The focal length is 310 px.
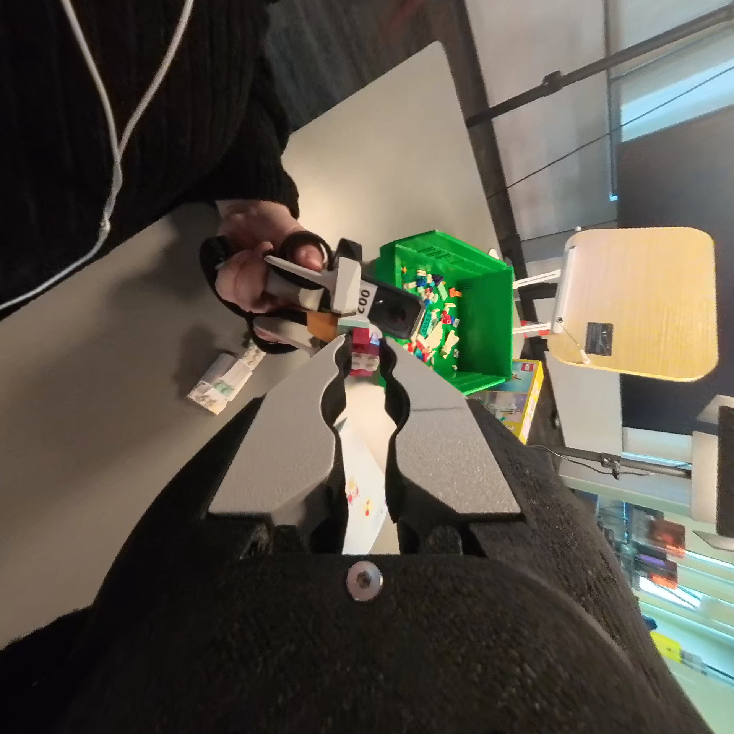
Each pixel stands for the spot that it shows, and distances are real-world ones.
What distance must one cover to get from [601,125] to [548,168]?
36.7 cm

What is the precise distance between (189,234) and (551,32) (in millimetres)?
2871

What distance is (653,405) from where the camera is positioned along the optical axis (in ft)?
5.85

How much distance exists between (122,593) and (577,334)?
700mm

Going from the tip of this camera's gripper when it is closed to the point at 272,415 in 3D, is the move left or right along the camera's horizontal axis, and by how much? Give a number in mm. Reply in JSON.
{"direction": "left", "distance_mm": 27}

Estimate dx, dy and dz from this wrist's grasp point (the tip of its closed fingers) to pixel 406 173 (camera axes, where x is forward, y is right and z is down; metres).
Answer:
(0.342, 0.064, -0.297)

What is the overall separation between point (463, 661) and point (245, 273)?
235 millimetres

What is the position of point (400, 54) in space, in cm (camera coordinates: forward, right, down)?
(160.4, 17.2, -163.0)

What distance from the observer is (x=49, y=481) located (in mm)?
209

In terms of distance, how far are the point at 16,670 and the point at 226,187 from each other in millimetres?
371

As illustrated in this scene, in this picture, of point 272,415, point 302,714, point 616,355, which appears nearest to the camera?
point 302,714

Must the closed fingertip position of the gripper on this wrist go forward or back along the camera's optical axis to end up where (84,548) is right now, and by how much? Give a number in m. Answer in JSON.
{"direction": "forward", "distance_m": 0.070}

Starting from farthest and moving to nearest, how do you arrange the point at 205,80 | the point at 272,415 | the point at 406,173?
the point at 406,173 > the point at 205,80 > the point at 272,415

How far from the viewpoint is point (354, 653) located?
0.04 metres

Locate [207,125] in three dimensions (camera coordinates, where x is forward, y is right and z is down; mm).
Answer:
(200, -104, -157)

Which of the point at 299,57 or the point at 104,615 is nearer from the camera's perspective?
the point at 104,615

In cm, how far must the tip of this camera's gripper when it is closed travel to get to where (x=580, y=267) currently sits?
69.3

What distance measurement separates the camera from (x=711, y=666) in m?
4.10

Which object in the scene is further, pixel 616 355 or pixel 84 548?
pixel 616 355

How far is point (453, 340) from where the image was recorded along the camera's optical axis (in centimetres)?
60.8

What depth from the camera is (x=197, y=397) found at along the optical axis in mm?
271

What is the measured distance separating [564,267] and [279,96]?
45.51 inches

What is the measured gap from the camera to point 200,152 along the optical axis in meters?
0.21

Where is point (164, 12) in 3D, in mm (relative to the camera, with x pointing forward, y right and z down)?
(139, -91, -160)

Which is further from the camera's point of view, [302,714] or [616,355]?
[616,355]

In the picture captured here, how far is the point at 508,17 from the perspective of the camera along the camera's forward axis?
1951mm

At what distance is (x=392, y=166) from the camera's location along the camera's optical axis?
0.47 meters
